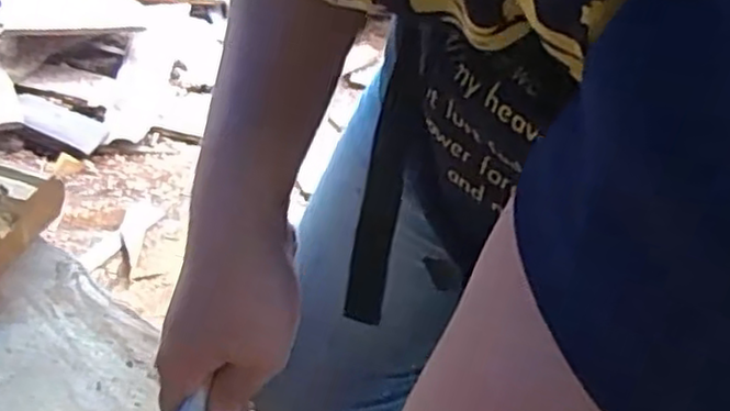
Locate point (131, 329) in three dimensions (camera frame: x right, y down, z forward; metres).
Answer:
(-0.178, 0.094, 0.549)

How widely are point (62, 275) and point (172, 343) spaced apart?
27.9cm

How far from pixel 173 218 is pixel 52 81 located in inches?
26.21

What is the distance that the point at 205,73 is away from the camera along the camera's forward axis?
7.441 ft

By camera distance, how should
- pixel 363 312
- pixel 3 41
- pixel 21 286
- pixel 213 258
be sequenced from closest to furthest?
1. pixel 213 258
2. pixel 363 312
3. pixel 21 286
4. pixel 3 41

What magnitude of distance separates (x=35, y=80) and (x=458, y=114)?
76.98 inches

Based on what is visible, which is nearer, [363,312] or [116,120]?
[363,312]

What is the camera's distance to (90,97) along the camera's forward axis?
2039 millimetres

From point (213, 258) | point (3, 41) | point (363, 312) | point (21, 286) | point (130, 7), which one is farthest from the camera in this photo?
point (130, 7)

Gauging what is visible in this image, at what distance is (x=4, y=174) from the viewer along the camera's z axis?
61.1 cm

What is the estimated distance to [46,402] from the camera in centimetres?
49.0

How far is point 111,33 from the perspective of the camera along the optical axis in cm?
230.9

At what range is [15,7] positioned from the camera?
217.3 centimetres

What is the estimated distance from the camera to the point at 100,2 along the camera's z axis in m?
2.362

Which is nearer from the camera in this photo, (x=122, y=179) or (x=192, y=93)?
(x=122, y=179)

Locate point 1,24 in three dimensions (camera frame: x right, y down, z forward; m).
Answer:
(-1.076, -0.542, 2.120)

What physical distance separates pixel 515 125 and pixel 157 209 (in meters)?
1.524

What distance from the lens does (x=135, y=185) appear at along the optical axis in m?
1.813

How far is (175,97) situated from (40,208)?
1605mm

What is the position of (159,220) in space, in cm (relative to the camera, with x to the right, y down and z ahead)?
(-48.2, 3.3, 171.8)

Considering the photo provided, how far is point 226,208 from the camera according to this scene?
0.359 meters

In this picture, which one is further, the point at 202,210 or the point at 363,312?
the point at 363,312

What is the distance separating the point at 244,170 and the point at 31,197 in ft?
1.051
